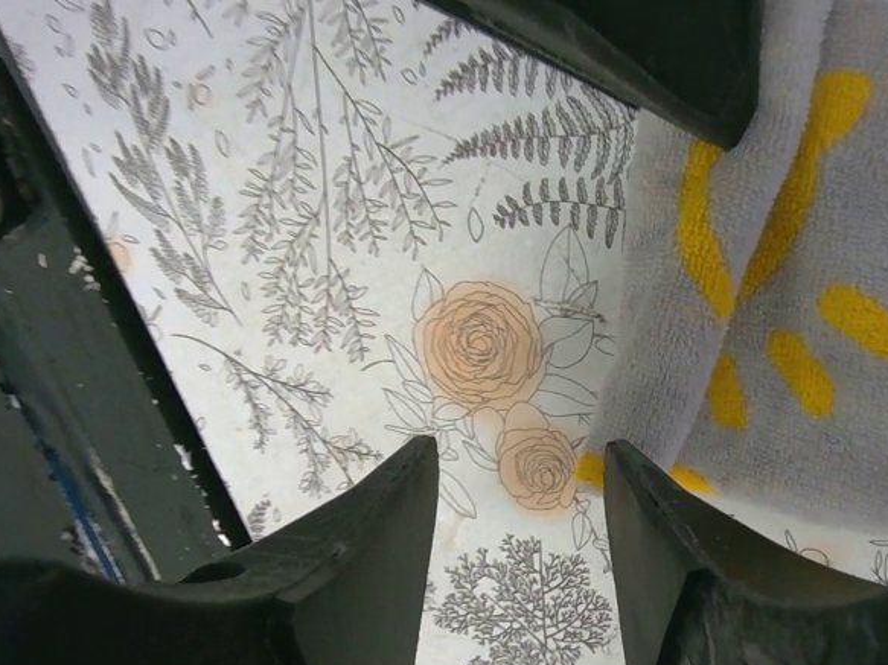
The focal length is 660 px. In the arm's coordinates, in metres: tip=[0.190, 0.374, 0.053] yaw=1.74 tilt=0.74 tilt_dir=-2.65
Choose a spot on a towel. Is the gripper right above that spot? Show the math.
Towel: pixel (885, 373)
Where the gripper would land: (566, 402)
Gap right in the image ~ 0.082 m
Gap up in the image ~ 0.015 m
Image right, in the arm's axes = (cos(yaw), sin(yaw)) = (cos(1.74), sin(1.74)) = (-0.168, 0.986)
Image up, in the arm's axes = (-sin(yaw), cos(yaw)) = (-0.986, -0.168)
Move = gap right * image right + gap up * image up = 0.082 * (-0.168, 0.986) + 0.015 * (-0.986, -0.168) = (-0.029, 0.078) m
Target = tip + move = (0.190, 0.374) + (-0.029, 0.078) = (0.161, 0.452) m
Distance to move = sqrt((-0.029)**2 + 0.078**2) = 0.083 m
Lined up (within 0.02 m)? 0.083 >= 0.02, so no
